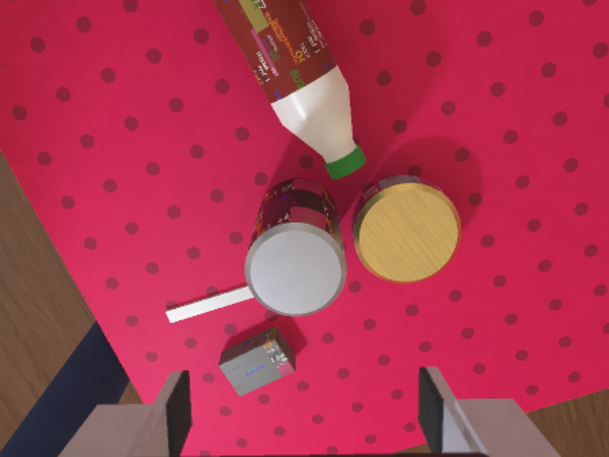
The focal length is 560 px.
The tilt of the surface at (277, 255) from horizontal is 0 degrees.
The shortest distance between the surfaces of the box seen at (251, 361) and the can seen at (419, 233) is 102 millimeters.
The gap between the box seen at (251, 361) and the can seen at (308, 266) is 73 millimeters.
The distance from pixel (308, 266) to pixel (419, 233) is 124 millimeters.
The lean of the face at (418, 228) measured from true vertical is 90 degrees.
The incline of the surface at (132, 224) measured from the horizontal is 0 degrees.
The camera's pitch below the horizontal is 71 degrees.
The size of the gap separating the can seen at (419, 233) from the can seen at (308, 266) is 12 millimeters.
